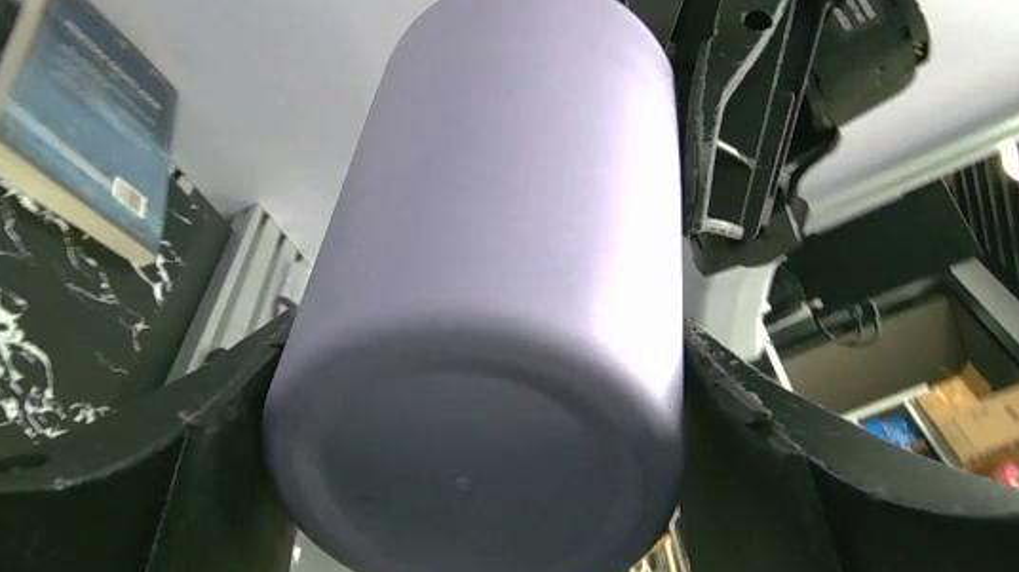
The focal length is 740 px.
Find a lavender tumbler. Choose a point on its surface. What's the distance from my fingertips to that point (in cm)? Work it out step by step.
Where the fingertips would meet: pixel (495, 329), depth: about 14.9 cm
Lavender tumbler: pixel (474, 439), depth: about 10.4 cm
Forward = object depth - fingertip depth = 10.4 - 14.9 = -4.5 cm
Right of the fingertips: about -0.2 cm
Down from the fingertips: about 1.0 cm
Total distance = sqrt(forward^2 + right^2 + down^2) = sqrt((-4.5)^2 + (-0.2)^2 + 1.0^2) = 4.6 cm
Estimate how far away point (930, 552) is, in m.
0.053
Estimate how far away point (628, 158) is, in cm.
13.4
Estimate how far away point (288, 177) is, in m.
0.771
